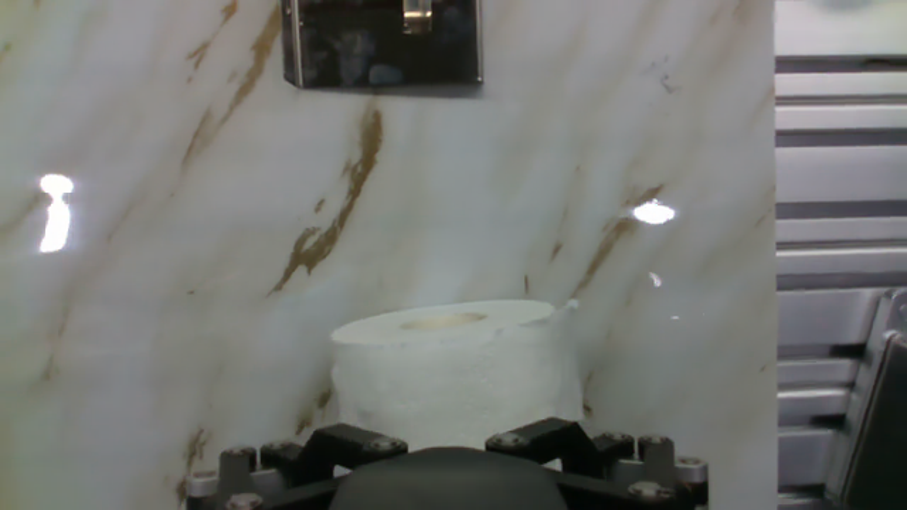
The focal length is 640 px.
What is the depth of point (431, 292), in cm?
34.4
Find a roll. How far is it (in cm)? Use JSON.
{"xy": [451, 373], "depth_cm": 24.5}
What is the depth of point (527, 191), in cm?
34.4
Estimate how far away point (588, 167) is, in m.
0.34
